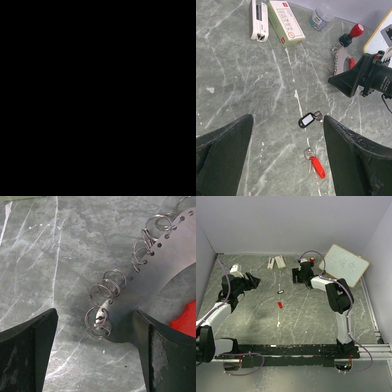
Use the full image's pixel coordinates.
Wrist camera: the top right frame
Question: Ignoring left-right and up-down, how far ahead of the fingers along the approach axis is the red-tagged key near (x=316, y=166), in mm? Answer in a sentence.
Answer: The remaining forward travel before the fingers are even with the red-tagged key near (x=316, y=166) is 24mm.

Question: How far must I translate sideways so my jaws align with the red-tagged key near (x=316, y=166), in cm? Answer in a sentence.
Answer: Lining my fingers up with the red-tagged key near (x=316, y=166) takes a sideways move of 4.6cm right.

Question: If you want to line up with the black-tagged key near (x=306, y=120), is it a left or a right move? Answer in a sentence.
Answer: Compared with the jaws, the black-tagged key near (x=306, y=120) is off to the right.

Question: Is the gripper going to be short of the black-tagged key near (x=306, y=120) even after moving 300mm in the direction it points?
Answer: No.

